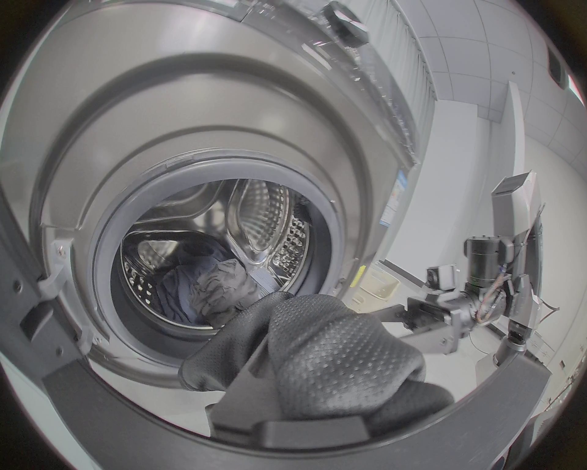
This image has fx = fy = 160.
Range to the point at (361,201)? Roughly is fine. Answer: 22 cm.
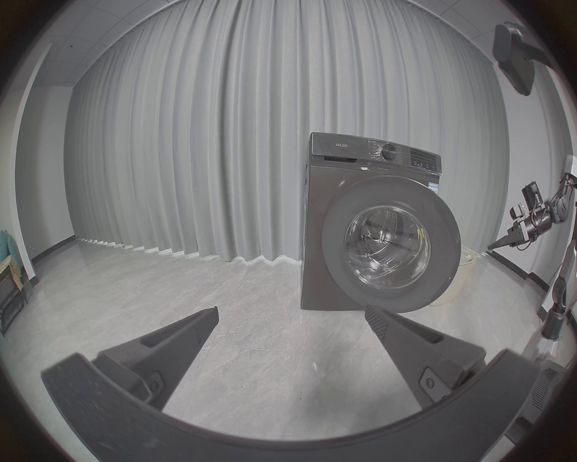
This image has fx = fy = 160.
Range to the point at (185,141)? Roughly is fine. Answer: 95 cm.
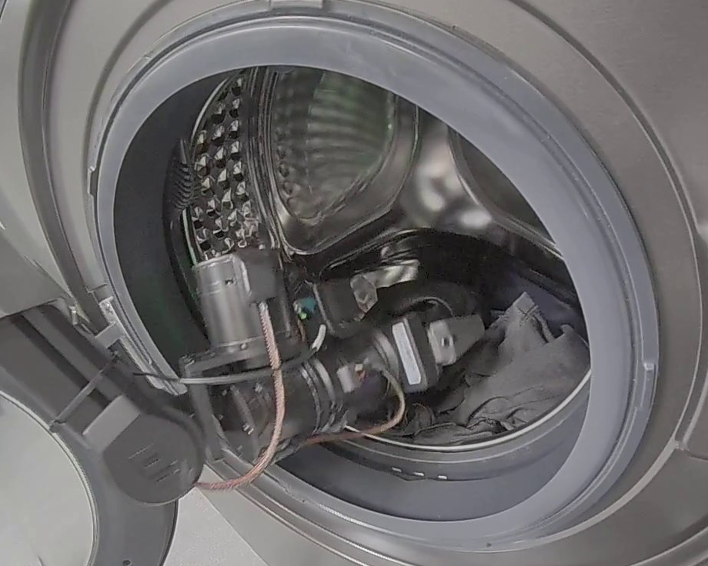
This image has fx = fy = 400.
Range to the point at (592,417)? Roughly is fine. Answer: 14 cm.
